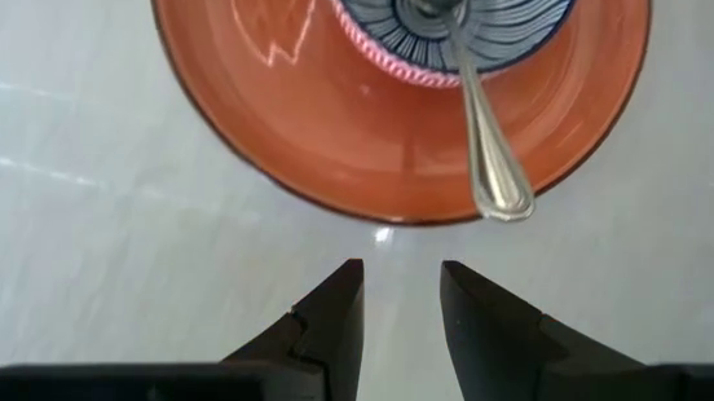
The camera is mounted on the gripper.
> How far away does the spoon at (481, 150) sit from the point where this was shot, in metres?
roughly 0.145 metres
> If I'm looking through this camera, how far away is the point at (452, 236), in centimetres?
roughly 24.1 centimetres
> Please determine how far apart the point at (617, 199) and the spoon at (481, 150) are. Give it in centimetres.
roughly 15.9 centimetres
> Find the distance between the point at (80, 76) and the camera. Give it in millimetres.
roughly 230 millimetres
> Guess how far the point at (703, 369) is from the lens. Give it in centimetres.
roughly 3.4 centimetres
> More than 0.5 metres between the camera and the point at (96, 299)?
no
